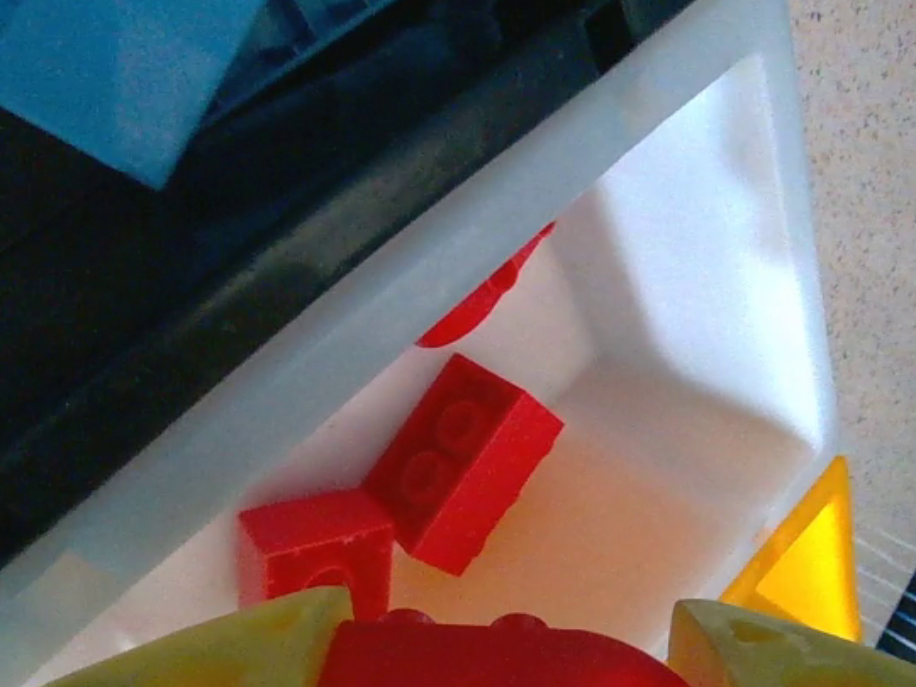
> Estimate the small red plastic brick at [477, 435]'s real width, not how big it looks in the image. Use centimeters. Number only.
4.5
